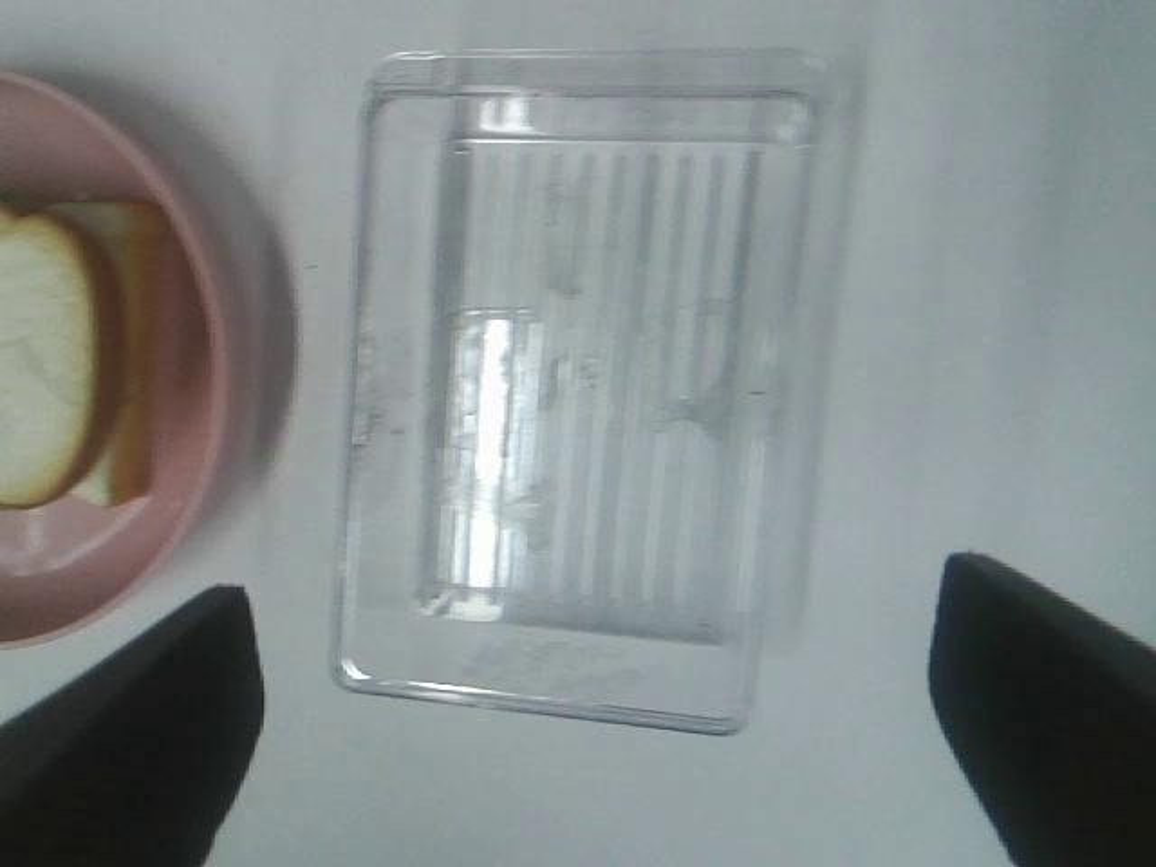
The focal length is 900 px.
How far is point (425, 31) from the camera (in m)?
0.312
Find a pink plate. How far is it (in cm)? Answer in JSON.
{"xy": [74, 555], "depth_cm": 35.1}
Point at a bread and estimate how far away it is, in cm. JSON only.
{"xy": [58, 311], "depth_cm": 30.6}
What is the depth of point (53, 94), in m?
0.309
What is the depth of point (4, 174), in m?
0.340
